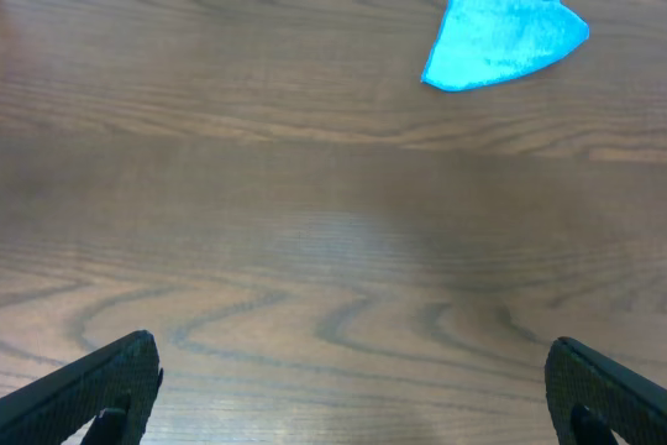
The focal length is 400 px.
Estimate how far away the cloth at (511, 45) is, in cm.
50.3
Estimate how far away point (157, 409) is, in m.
0.345
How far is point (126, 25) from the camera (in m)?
0.537
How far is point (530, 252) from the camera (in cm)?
41.6
